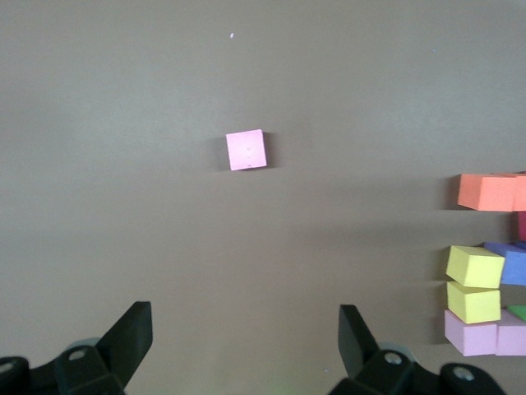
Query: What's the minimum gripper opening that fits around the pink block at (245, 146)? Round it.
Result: approximately 2 inches
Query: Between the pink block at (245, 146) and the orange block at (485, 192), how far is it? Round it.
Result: approximately 16 inches
